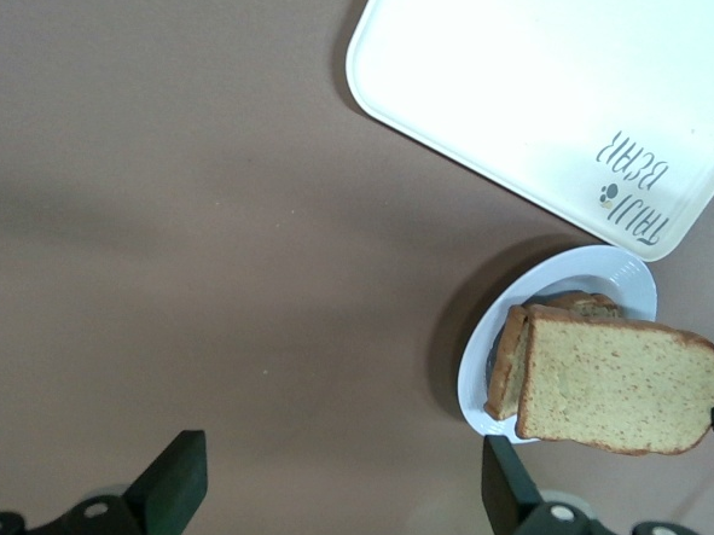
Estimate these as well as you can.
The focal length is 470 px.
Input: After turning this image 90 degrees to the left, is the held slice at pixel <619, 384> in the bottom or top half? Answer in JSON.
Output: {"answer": "top"}
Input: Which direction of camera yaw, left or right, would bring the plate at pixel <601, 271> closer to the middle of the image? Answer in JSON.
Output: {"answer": "right"}
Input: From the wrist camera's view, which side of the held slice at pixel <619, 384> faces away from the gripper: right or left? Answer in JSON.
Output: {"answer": "right"}
